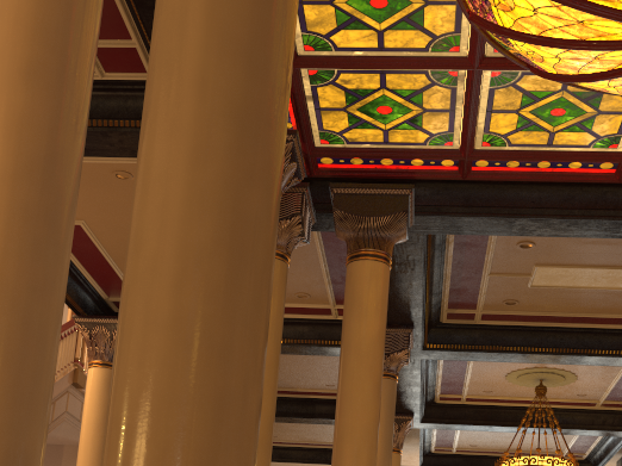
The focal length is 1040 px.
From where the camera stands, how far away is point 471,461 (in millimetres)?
19062

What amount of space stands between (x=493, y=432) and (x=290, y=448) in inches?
165

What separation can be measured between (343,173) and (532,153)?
1.54 meters

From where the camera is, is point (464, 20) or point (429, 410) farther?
point (429, 410)

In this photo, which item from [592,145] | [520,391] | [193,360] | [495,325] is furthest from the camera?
[520,391]

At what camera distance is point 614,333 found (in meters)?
12.0

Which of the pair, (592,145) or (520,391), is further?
(520,391)

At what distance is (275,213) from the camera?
2519mm

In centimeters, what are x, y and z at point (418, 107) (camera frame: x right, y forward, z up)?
(77, 792, 88)

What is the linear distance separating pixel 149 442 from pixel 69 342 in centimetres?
1485

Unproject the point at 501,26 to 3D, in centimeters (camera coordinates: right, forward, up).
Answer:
(110, 653, 118)

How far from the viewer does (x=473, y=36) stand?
7039mm

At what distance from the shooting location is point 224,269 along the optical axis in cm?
234

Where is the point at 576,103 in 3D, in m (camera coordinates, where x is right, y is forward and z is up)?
(1.86, 7.71, 0.89)

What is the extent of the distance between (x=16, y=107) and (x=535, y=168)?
581cm

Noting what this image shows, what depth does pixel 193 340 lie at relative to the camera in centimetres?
226

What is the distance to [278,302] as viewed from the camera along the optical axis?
8353 millimetres

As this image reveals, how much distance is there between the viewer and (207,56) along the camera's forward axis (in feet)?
8.28

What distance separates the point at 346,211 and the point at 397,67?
1407 mm

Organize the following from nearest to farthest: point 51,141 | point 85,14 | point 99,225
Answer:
point 51,141 → point 85,14 → point 99,225

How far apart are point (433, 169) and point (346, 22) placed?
206 cm

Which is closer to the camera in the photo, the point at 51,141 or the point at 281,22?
the point at 281,22

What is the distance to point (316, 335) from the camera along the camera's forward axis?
1248 centimetres
